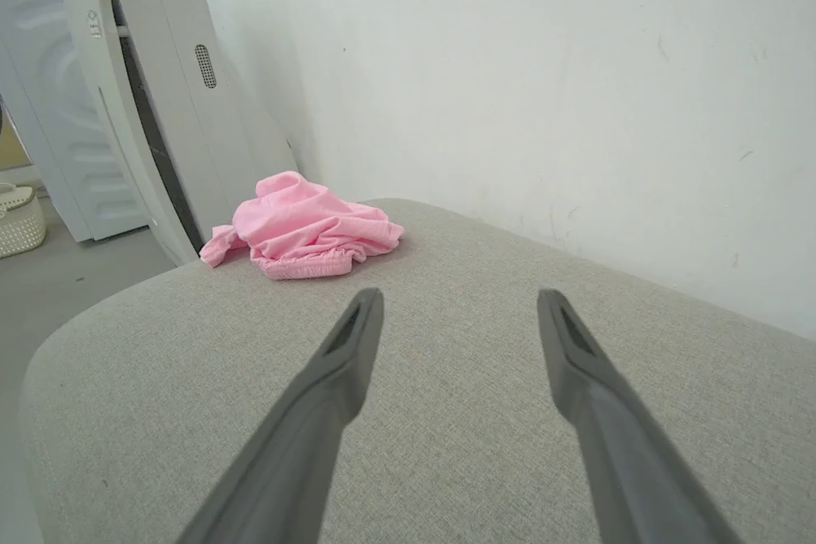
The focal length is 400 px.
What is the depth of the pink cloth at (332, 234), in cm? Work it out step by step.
True size ≈ 17.7 cm
Edge pixels: (234, 215), (394, 247)
Size in pixels = √((394 − 234)² + (247 − 215)²) = 163 px
Depth = focal length × true size ÷ size in pixels = 400 × 17.7 ÷ 163 = 43.4 cm
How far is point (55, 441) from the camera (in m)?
0.288
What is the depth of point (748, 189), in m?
0.455
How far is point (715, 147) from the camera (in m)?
0.461
